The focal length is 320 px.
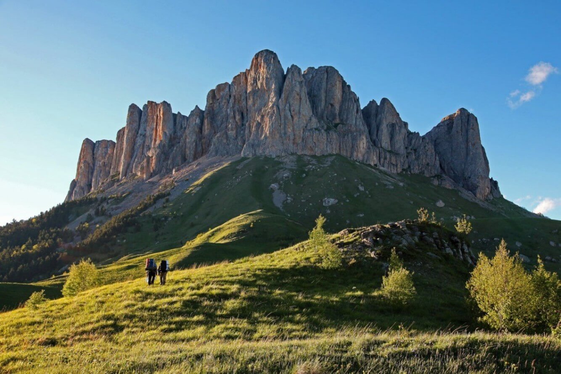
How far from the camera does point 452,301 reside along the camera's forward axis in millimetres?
23906

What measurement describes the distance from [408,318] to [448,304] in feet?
17.6

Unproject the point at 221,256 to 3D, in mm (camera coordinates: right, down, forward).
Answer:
(-11923, 14129, 64125)

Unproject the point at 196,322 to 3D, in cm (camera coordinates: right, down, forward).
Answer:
(-441, 714, 1672)

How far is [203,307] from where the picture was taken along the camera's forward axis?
18.8 m

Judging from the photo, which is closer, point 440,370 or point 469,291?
point 440,370

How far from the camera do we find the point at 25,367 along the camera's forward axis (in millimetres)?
11125

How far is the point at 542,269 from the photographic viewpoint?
20.8 meters

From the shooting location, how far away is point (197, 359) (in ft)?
33.9

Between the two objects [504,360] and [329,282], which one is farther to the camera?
[329,282]

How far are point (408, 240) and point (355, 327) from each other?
18.2 metres

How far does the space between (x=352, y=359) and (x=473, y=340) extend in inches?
212

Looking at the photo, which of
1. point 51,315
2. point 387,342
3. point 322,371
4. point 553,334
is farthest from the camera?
point 51,315

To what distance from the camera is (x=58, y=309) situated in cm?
1903

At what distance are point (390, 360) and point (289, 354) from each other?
10.5 ft

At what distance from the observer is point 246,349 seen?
36.8ft

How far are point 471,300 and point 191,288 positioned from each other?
64.1 ft

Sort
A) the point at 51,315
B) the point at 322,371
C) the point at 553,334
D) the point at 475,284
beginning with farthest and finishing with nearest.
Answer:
the point at 475,284, the point at 51,315, the point at 553,334, the point at 322,371

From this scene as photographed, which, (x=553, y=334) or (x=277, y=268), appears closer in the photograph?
(x=553, y=334)

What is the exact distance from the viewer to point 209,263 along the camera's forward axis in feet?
186

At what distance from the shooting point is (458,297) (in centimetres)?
2503

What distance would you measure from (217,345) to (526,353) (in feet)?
36.2

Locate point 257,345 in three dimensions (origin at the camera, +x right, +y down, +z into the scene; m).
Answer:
(-0.89, 6.07, 12.18)
